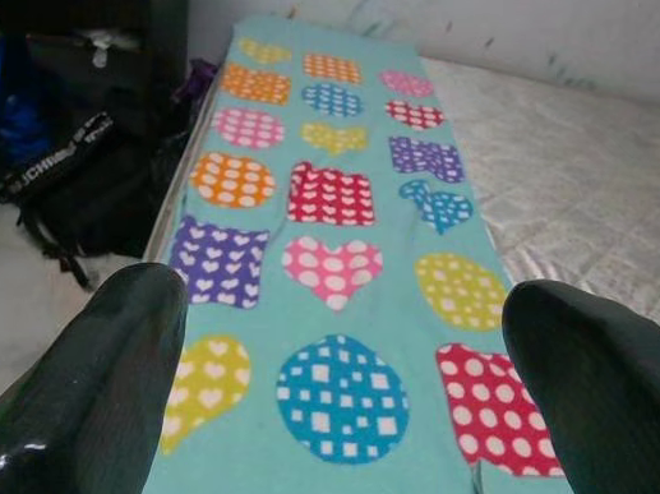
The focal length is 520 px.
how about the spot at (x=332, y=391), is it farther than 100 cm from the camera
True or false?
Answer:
false
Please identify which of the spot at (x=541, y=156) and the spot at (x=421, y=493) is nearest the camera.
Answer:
The spot at (x=421, y=493) is closer to the camera.
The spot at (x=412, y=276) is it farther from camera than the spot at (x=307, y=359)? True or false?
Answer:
true
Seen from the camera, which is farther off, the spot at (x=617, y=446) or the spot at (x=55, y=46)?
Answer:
The more distant is the spot at (x=55, y=46).
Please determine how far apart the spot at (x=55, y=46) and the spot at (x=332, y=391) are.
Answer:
Best guess: 92.4 cm.
